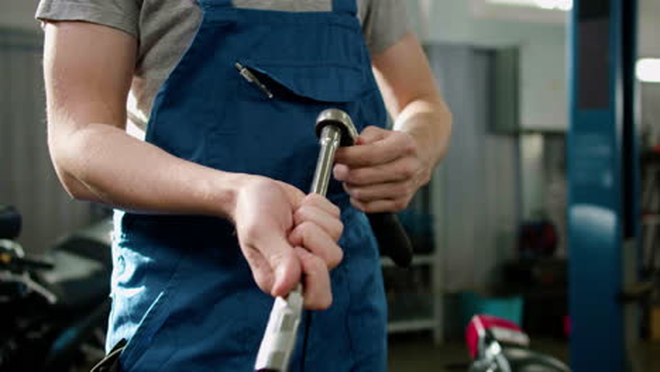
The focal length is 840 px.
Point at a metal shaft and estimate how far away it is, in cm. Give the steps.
Pixel: (326, 159)
Opposite edges: (318, 193), (333, 126)
Span in the image = sqrt((333 - 318)^2 + (193 - 126)^2) = 69 px
True span ≈ 8.9 cm
Distance = focal length * true span / span in the image = 840 * 8.9 / 69 = 108.3 cm
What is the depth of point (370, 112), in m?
1.321
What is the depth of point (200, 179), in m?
0.989
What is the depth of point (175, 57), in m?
1.176
